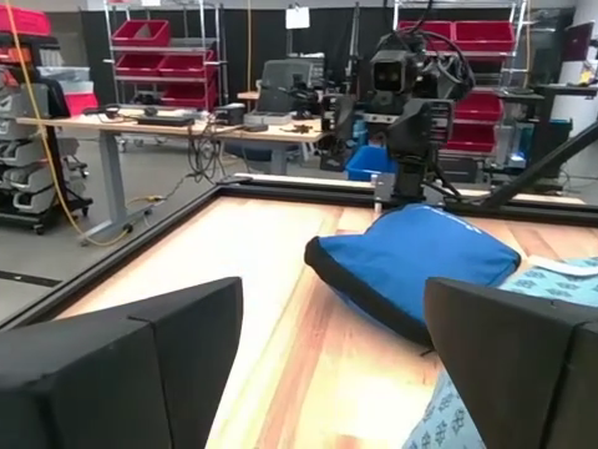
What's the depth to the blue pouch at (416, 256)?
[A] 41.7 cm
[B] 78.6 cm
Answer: A
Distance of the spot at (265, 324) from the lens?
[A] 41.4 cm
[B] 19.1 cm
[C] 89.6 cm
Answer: A
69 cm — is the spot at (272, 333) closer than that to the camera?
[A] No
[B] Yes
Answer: B
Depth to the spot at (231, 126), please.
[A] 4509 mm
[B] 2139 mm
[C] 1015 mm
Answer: B
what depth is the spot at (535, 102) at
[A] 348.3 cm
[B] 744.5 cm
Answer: A
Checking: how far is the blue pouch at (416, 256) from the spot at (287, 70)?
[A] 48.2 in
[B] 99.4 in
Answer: B
